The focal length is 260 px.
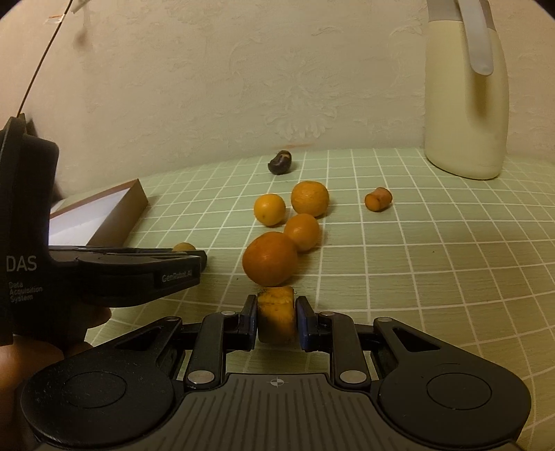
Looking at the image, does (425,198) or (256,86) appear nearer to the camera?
(425,198)

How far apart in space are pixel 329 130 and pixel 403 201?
218 mm

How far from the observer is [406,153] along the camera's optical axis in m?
0.370

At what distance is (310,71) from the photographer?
0.360m

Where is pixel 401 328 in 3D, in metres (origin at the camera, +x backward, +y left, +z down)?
(-0.080, -0.043, 0.031)

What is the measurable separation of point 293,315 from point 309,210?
5.81 inches

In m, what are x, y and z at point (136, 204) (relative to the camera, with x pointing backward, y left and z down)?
(-0.352, 0.215, -0.053)

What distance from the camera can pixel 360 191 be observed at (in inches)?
11.66

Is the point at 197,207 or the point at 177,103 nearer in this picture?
the point at 197,207

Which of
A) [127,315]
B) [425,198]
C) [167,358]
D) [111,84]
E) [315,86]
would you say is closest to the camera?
[167,358]

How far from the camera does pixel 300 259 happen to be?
0.736ft

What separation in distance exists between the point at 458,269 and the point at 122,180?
681 millimetres

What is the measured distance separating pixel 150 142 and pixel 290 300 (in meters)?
0.512

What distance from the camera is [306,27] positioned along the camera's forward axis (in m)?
0.309

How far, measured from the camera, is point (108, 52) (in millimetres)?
354

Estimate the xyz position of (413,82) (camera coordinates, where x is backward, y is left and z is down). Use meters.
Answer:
(-0.329, -0.222, -0.259)

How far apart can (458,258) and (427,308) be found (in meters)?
0.065

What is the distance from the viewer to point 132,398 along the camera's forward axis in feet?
0.145

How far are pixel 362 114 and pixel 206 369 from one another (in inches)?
17.28

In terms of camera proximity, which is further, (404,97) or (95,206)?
(95,206)

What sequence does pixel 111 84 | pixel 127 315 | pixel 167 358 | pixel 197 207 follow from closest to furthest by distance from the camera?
pixel 167 358
pixel 127 315
pixel 197 207
pixel 111 84

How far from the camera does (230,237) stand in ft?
0.888

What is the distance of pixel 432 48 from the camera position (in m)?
0.223
